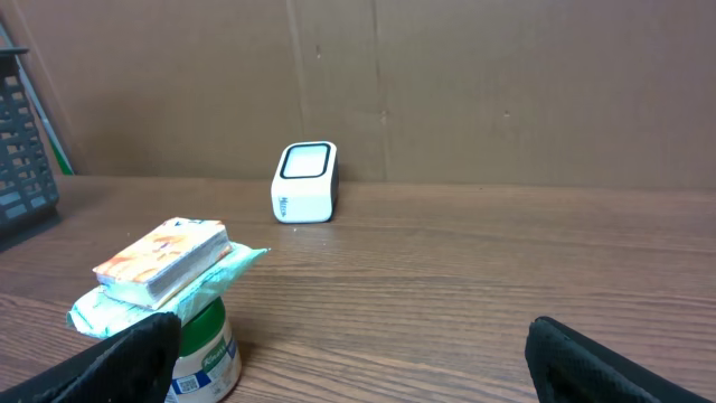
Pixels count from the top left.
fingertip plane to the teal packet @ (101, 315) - 0.11 m.
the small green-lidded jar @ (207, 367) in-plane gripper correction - Left: 0.11 m, down: 0.15 m.
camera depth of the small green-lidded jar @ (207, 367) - 0.27 m.
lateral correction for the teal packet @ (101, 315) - Left.
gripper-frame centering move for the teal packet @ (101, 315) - Left: 0.16 m, down: 0.09 m.
